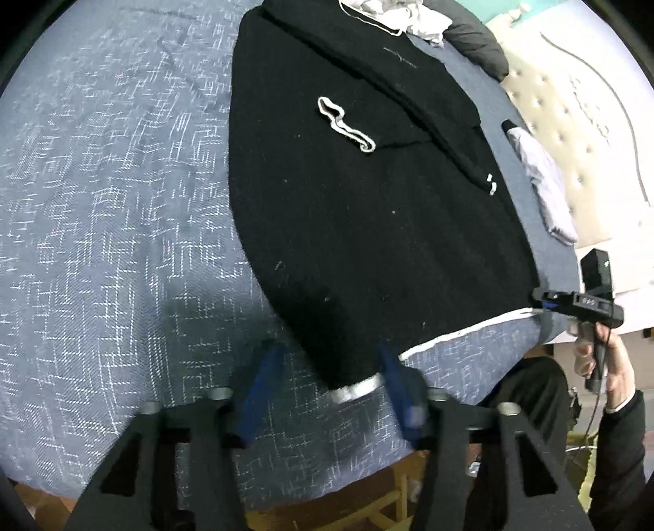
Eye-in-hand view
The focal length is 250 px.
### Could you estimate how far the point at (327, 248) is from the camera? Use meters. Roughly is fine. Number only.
0.15

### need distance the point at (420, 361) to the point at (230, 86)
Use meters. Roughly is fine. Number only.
0.27

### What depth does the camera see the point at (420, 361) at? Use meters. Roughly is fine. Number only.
0.17

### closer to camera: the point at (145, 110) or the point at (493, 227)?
point at (145, 110)

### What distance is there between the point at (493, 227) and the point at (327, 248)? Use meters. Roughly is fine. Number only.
0.27

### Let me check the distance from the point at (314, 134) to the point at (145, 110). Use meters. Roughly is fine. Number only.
0.13

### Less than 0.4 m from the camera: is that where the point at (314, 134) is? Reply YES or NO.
YES

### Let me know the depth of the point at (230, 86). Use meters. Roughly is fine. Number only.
0.15

